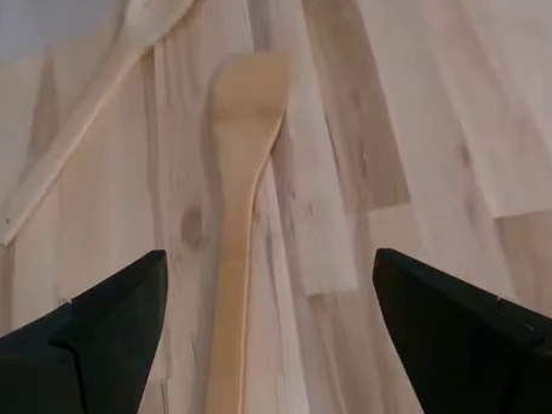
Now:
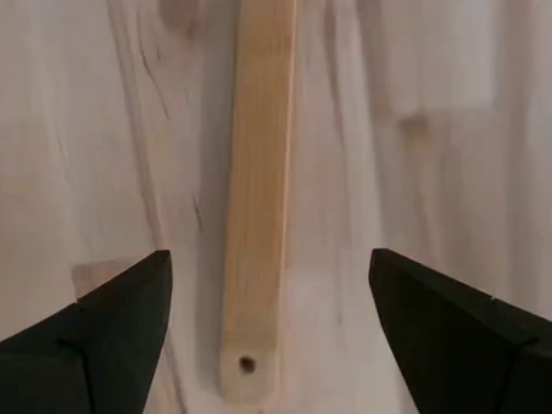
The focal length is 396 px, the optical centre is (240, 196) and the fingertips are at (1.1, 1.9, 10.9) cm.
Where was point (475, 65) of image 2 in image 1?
[347, 266]
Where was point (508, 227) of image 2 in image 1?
[377, 366]
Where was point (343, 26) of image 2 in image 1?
[275, 243]
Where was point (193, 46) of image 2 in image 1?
[196, 254]
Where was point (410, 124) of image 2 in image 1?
[314, 300]
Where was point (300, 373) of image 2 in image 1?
out of view
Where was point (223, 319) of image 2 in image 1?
out of view
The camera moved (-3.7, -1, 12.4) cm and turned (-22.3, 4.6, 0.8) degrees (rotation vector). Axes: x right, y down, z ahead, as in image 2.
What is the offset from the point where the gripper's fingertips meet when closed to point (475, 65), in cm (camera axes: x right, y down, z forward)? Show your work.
Same point in image 1: (347, 266)
Lens distortion: small
Without the rotation = (347, 266) rotated by (22.3, -4.6, -0.8) degrees = (314, 109)
Disparity in x = 314 − 475 = -161 px
Pixels from centre = 314 − 240 = 74 px
Depth = (focal length × move right − pixels from centre × move ahead) ÷ disparity = (396 × (-3.7) − 74 × 12.4) ÷ (-161) = (-1465.2 − 917.6) ÷ (-161) = -2382.8 ÷ (-161) = 14.8 cm
Right of the camera ≈ 8.9 cm
Down from the camera ≈ -5.0 cm
Offset = (right, down, depth) − fingertips = (8.9, -5.0, 14.8) − (1.1, 1.9, 10.9) = (7.8, -6.9, 3.9) cm
Is that point where the fingertips would close? no
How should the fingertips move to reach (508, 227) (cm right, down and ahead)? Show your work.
Same point in image 1: (377, 366)
Lens distortion: small
Without the rotation = (377, 366) rotated by (22.3, -4.6, -0.8) degrees = (334, 199)
Disparity in x = 334 − 508 = -174 px
Pixels from centre = 334 − 240 = 94 px
Depth = (focal length × move right − pixels from centre × move ahead) ÷ disparity = (396 × (-3.7) − 94 × 12.4) ÷ (-174) = (-1465.2 − 1165.6) ÷ (-174) = -2630.8 ÷ (-174) = 15.1 cm
Right of the camera = (x − centre x) × depth ÷ focal length = (508 − 240) × 15.1 ÷ 396 = 10.2 cm
Down from the camera = (y − centre y) × depth ÷ focal length = (227 − 196) × 15.1 ÷ 396 = 1.2 cm
Offset = (right, down, depth) − fingertips = (10.2, 1.2, 15.1) − (1.1, 1.9, 10.9) = (9.1, -0.7, 4.2) cm
Is that point where the fingertips would close? no
